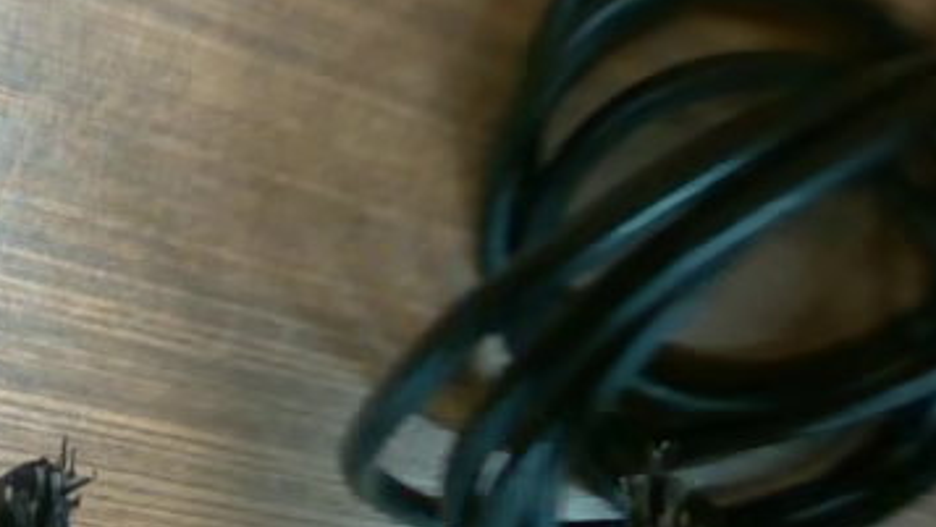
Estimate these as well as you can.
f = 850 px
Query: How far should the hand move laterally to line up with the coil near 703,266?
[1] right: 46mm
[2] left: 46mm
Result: [1]
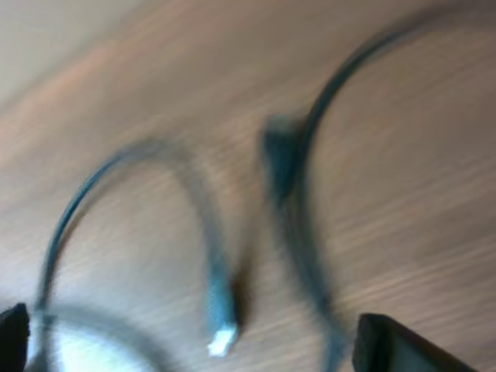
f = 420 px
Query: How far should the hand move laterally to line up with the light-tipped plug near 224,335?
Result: right: 13mm
